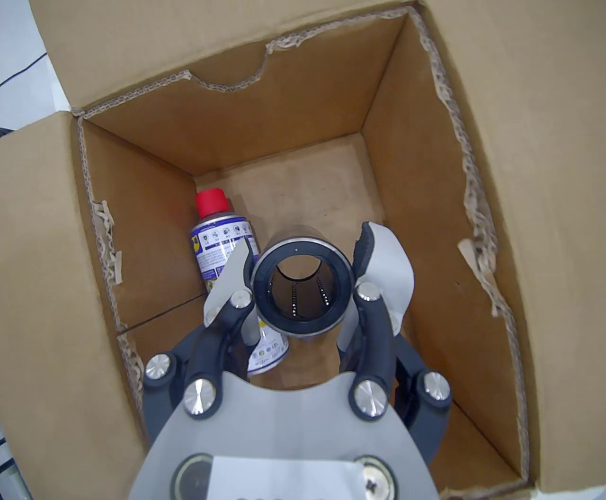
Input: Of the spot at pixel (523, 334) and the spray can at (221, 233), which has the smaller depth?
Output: The spot at pixel (523, 334) sits closer.
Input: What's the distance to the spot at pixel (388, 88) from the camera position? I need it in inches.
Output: I'd say 6.9 in.
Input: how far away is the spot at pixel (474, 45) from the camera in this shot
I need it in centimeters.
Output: Close to 10.5 cm.
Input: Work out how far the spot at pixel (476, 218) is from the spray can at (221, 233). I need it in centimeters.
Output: They're about 20.0 cm apart.
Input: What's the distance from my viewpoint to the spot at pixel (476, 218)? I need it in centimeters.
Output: Roughly 11.7 cm.
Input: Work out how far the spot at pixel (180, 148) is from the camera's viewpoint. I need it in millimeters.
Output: Close to 209 mm.
